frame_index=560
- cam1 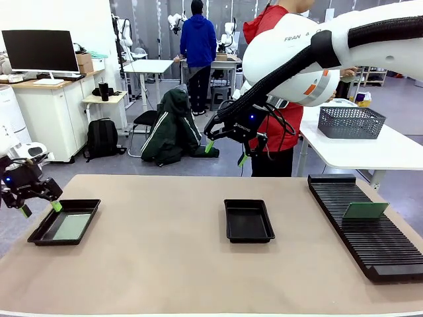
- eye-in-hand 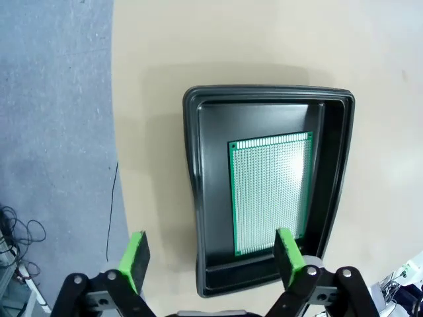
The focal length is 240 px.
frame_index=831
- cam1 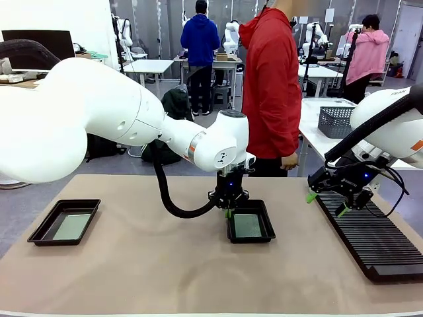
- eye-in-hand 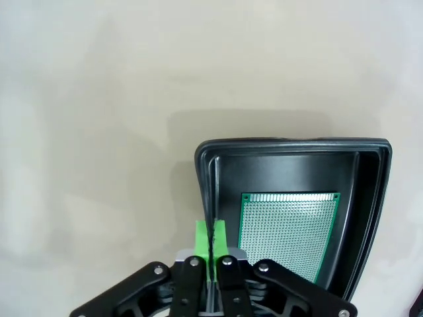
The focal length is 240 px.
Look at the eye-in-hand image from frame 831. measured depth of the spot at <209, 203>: 13 cm
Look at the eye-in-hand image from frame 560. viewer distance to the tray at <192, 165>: 15 cm
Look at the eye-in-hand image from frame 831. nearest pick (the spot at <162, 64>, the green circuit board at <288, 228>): the spot at <162, 64>
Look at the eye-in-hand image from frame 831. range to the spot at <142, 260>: 18 cm
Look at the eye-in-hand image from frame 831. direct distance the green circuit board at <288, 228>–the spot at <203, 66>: 14 cm
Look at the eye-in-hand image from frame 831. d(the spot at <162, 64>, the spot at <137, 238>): 13 cm
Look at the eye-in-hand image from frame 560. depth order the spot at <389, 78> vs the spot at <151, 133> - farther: the spot at <389, 78>
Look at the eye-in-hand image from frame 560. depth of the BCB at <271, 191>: 21 cm
